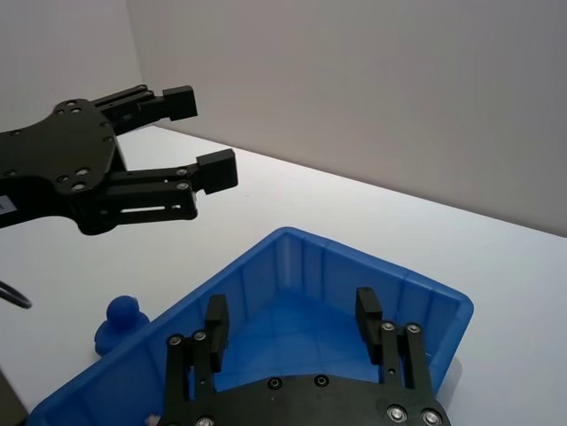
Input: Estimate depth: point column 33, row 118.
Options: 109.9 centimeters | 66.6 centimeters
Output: 66.6 centimeters
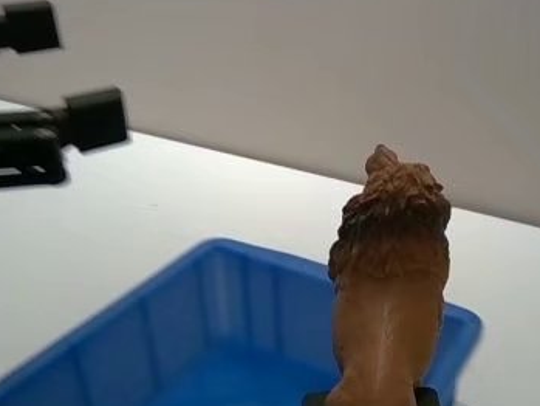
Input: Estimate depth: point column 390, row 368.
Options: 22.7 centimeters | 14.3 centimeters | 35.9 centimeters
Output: 14.3 centimeters
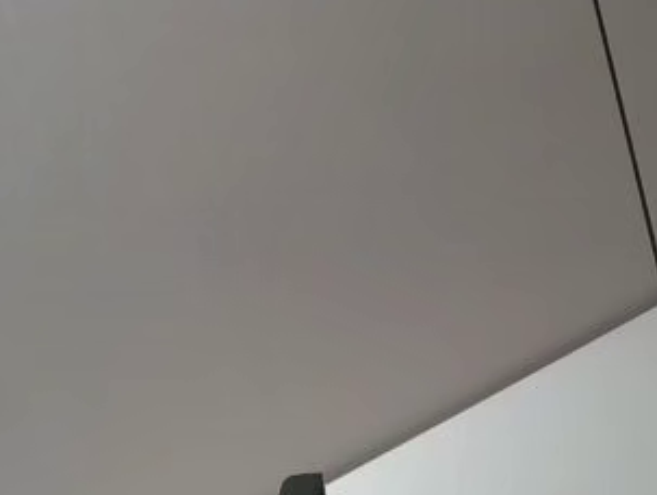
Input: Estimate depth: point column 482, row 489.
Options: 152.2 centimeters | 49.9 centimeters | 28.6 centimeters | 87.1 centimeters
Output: 49.9 centimeters
